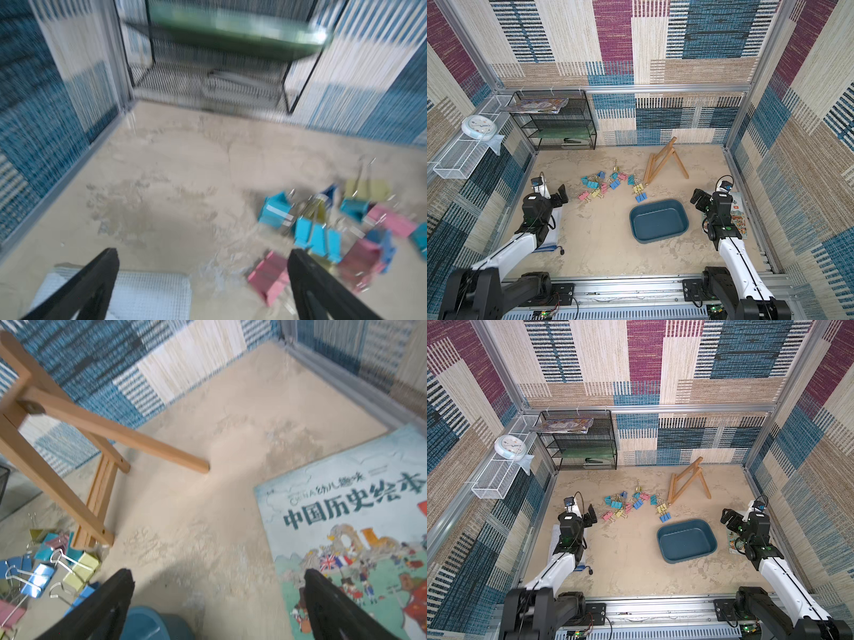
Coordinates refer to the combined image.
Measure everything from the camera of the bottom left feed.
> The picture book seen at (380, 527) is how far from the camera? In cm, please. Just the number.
17.9
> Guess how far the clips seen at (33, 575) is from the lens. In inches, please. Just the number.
14.4
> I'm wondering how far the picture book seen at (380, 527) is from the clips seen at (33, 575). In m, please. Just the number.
0.574
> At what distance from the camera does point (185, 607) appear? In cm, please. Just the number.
23.4
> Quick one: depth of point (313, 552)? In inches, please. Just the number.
7.8
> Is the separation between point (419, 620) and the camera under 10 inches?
yes
